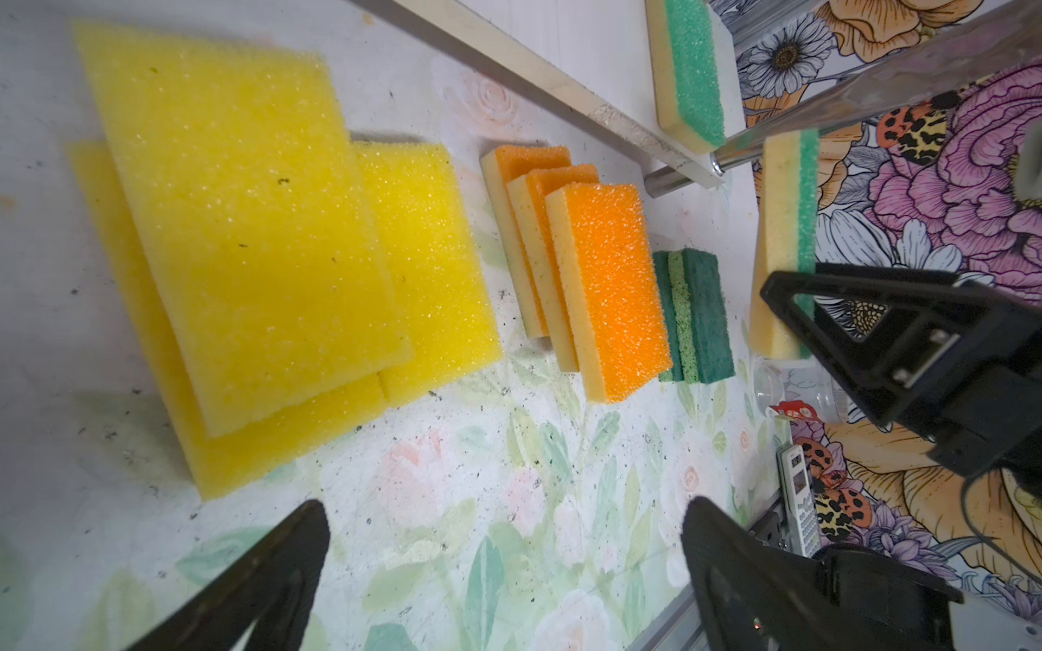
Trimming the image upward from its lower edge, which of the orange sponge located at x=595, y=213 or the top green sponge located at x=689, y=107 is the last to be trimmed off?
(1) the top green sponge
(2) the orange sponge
1
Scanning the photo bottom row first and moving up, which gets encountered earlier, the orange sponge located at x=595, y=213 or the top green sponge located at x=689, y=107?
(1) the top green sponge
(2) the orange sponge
2
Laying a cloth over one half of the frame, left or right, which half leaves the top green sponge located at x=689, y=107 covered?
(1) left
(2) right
2
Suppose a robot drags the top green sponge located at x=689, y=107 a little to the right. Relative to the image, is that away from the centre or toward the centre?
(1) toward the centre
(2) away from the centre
2
